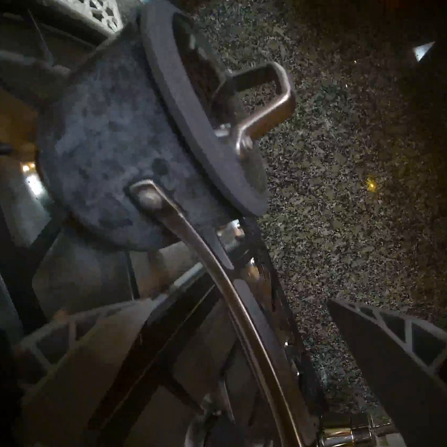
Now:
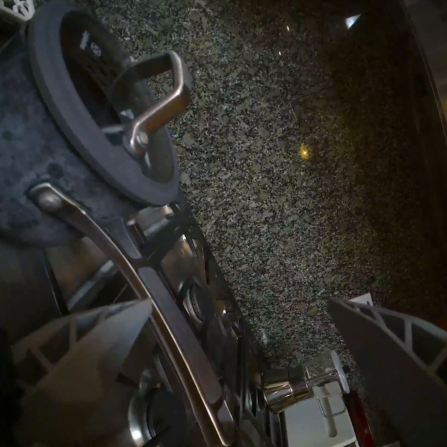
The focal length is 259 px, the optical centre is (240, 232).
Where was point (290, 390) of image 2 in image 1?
[351, 438]
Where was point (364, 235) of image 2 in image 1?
[446, 273]
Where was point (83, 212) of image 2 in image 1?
[181, 215]
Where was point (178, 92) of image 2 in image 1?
[286, 98]
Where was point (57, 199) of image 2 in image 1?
[158, 198]
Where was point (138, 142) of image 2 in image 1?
[243, 145]
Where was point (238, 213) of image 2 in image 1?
[308, 240]
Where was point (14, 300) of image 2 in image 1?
[92, 301]
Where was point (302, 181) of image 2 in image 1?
[379, 210]
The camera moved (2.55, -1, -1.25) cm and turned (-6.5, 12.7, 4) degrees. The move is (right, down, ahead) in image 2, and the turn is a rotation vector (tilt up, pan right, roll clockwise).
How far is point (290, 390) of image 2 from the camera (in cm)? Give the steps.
Same point in image 1: (351, 438)
Lens distortion: too large to triangulate
Depth: about 53.8 cm
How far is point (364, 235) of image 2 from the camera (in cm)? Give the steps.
Same point in image 1: (446, 273)
Lens distortion: too large to triangulate
Depth: about 62.6 cm
